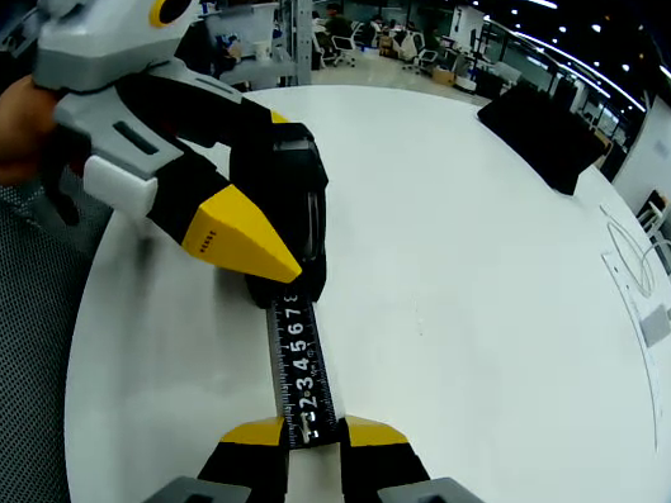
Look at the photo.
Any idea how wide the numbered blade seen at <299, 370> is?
2.4 cm
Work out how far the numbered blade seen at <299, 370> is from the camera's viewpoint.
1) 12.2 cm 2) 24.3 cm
1) 12.2 cm
